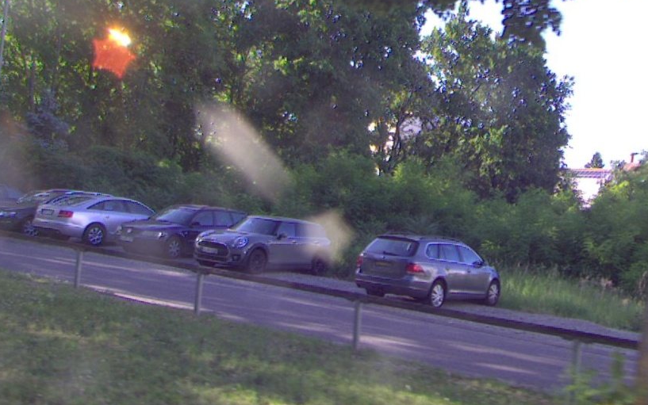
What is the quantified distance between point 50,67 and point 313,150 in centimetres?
1594

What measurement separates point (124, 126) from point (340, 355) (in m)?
46.9

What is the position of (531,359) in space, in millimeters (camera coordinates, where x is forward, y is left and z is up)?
(10688, -2931, -2131)

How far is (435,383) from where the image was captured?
7.50 m

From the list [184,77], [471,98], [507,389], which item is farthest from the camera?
[471,98]

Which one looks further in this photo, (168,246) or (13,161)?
(13,161)

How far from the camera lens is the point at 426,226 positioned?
30.0 m

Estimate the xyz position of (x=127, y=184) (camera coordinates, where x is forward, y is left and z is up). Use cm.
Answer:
(3553, 843, 73)

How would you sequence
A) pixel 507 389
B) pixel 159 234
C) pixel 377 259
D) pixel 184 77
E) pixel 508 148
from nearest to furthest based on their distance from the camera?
1. pixel 507 389
2. pixel 377 259
3. pixel 159 234
4. pixel 184 77
5. pixel 508 148

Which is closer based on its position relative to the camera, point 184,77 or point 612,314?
point 612,314

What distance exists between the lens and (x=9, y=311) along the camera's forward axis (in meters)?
8.98

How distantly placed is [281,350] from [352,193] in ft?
70.8

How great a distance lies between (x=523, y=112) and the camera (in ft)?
239

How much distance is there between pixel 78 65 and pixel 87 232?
28.0 m

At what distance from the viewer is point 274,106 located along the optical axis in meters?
54.6

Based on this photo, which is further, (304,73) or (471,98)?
(471,98)

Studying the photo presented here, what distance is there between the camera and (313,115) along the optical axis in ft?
173

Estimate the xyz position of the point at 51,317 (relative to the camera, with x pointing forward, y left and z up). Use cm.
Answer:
(883, 291, -121)

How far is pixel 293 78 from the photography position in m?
52.2

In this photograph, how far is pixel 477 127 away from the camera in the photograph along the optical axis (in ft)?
239

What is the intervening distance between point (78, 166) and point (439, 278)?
24.0m

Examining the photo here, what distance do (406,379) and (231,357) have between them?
5.55ft

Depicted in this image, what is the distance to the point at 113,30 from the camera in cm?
5074
